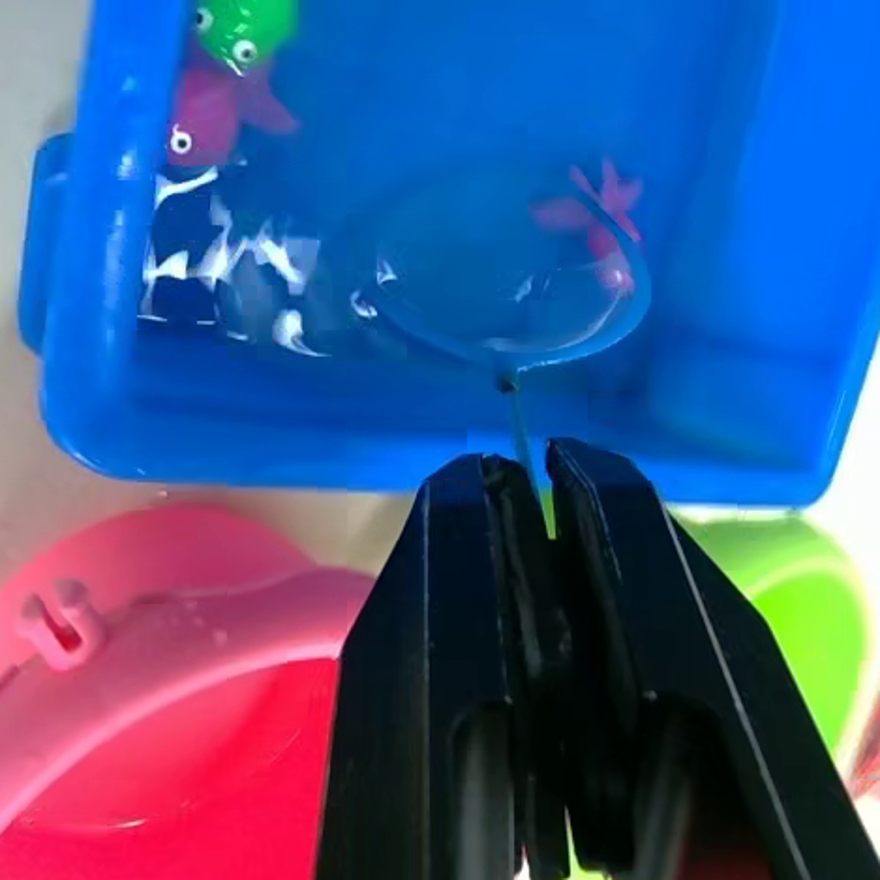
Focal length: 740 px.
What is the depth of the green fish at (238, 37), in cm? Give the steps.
True size ≈ 1.8 cm
Opposite edges: (197, 37), (288, 37)
Apparent size = 288 - 197 = 91 px
Depth = focal length * true size / apparent size = 740 * 1.8 / 91 = 14.6 cm
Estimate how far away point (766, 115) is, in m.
0.219
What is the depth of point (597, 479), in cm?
7.6
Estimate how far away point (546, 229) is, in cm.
20.2
